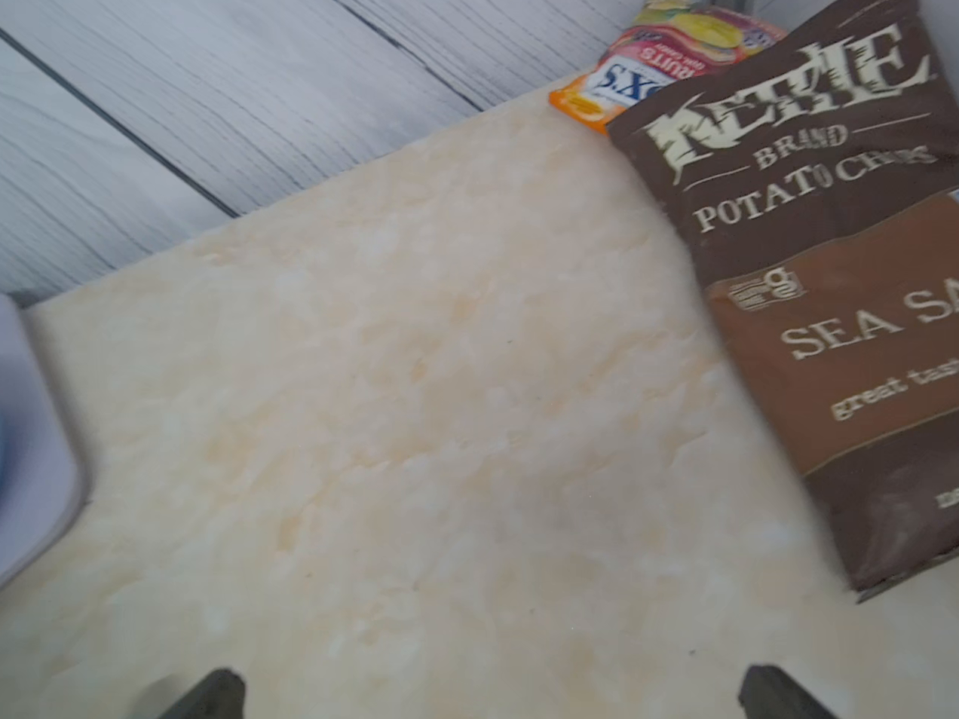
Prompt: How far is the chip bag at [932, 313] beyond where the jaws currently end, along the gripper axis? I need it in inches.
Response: roughly 5.5 inches

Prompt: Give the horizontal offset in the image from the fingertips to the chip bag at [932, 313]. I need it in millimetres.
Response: 184 millimetres right

